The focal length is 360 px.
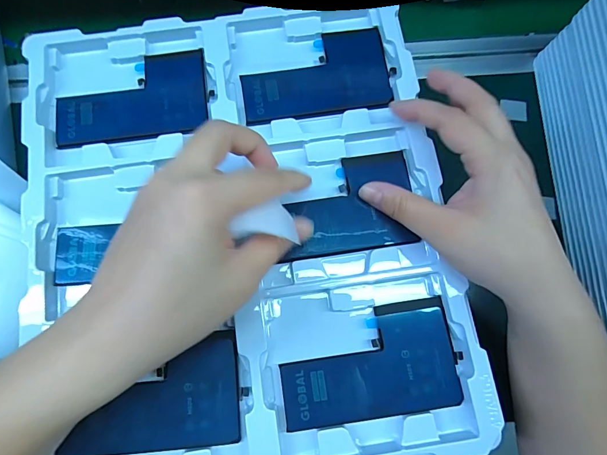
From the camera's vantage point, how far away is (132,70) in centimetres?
26.4

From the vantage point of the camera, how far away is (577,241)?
1.002 ft

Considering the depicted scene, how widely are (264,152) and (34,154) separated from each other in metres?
0.162

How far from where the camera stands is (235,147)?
0.645 feet

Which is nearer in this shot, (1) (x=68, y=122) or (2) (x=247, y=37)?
(1) (x=68, y=122)

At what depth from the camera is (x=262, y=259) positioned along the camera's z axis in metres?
0.187

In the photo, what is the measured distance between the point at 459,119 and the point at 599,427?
19.6 cm

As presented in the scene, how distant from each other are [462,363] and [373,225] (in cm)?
10.3

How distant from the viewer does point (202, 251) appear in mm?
159

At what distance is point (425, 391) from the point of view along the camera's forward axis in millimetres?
226

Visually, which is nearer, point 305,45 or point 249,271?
point 249,271

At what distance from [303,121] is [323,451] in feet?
0.704

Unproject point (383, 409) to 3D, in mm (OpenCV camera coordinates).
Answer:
(48, 111, 222)

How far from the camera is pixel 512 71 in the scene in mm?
366

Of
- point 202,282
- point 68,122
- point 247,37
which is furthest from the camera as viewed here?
point 247,37

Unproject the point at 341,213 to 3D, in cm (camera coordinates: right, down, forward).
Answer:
(2.6, -0.9, 24.8)

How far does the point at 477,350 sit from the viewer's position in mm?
225

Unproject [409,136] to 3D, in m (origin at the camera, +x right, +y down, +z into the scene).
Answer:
(0.074, -0.064, 0.256)

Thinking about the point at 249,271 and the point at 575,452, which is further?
the point at 575,452

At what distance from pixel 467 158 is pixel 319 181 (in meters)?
0.094

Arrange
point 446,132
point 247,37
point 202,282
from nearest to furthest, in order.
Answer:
point 202,282
point 446,132
point 247,37

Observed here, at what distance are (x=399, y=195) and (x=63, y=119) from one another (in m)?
0.241

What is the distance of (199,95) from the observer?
26.3 cm
